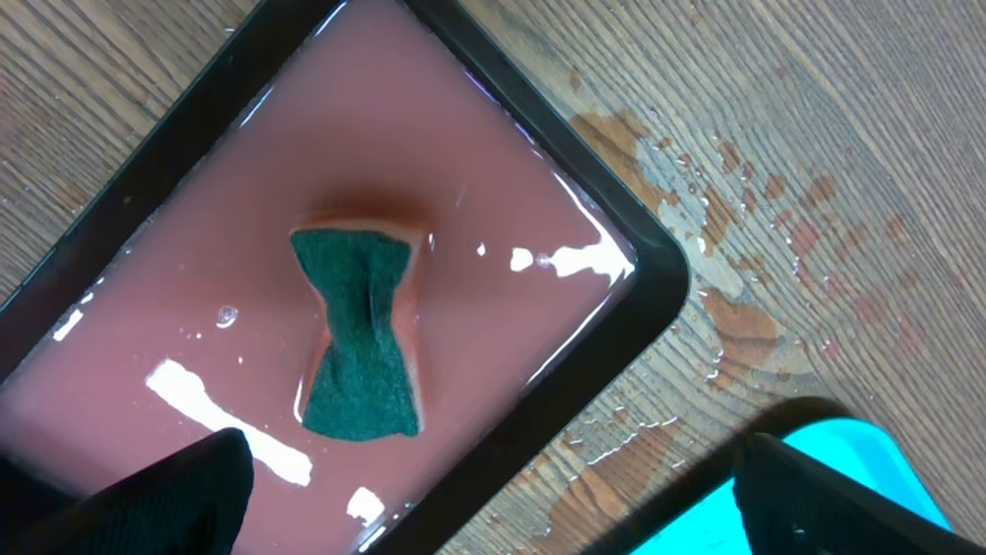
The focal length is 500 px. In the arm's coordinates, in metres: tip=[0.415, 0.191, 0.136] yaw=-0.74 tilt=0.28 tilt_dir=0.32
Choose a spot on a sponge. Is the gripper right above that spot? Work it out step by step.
Sponge: pixel (358, 253)
Where the gripper would land: (450, 291)
Error right in the image ≈ -0.037 m
Error up in the image ≈ 0.022 m
Image right, in the arm's axes = (cos(yaw), sin(yaw)) = (cos(-0.74), sin(-0.74)) = (0.738, -0.674)
Image up, in the arm's axes = (-sin(yaw), cos(yaw)) = (0.674, 0.738)
Move = error right · image right + error up · image up = -0.037 · (0.738, -0.674) + 0.022 · (0.674, 0.738) = (-0.012, 0.041) m
Goal = tip + move = (0.415, 0.191) + (-0.012, 0.041) = (0.403, 0.232) m
Distance to move = √((-0.012)² + 0.041²) = 0.043 m
Lined up (within 0.02 m)? 0.043 ≥ 0.02, so no
